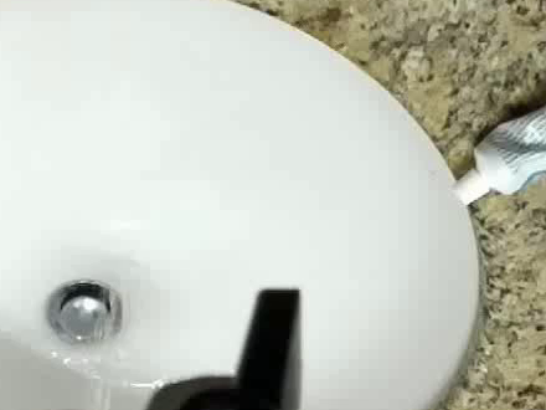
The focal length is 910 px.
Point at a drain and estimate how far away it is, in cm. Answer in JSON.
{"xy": [82, 305], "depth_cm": 55.1}
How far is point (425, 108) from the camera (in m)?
0.530
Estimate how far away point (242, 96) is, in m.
0.514
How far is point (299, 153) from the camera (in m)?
0.537
